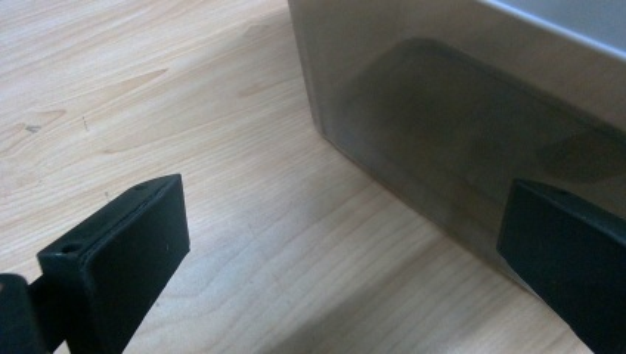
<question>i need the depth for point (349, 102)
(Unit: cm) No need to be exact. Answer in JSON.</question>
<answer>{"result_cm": 14}</answer>
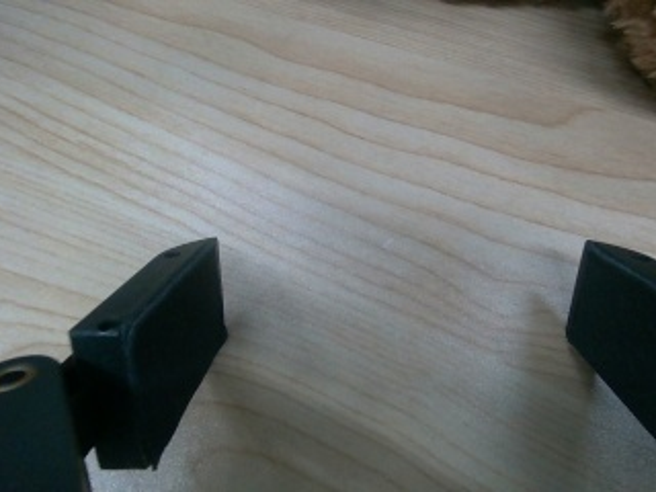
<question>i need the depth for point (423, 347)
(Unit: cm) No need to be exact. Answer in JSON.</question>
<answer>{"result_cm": 10}</answer>
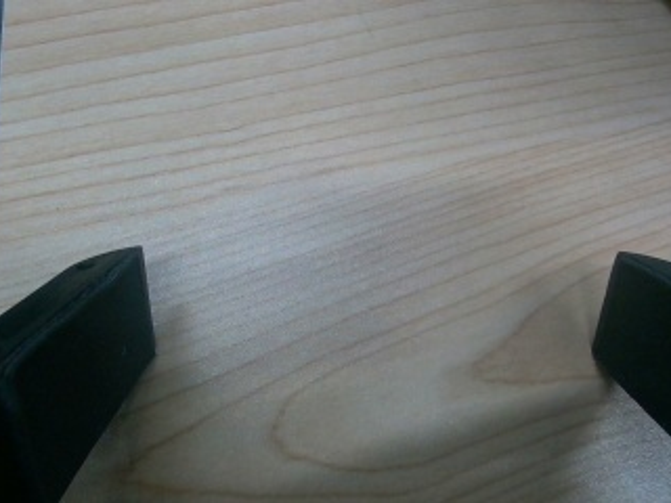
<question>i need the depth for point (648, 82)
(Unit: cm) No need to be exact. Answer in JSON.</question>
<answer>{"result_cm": 13}</answer>
